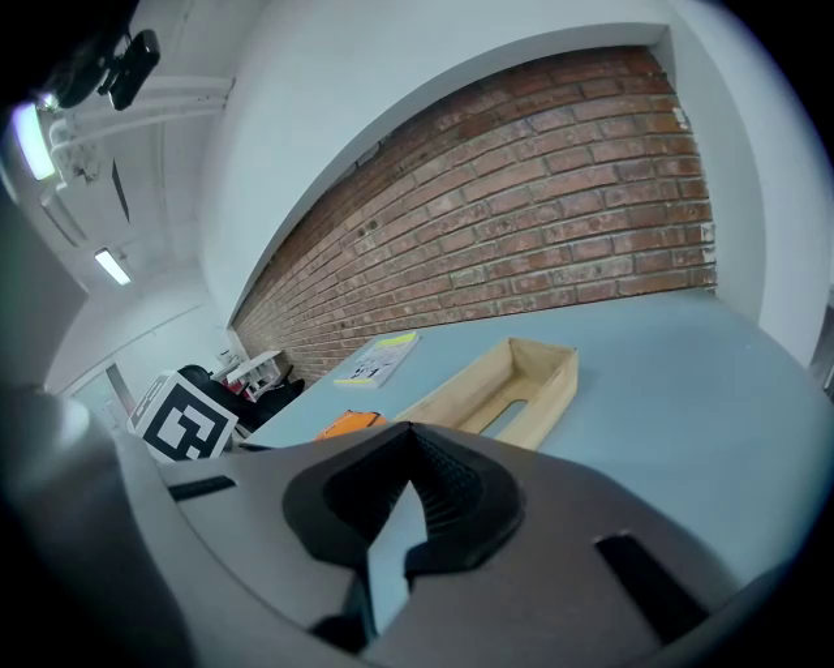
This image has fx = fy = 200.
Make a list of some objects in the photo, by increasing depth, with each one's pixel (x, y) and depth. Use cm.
- wooden box: [544, 376]; 27.1 cm
- white and yellow booklet: [385, 355]; 61.4 cm

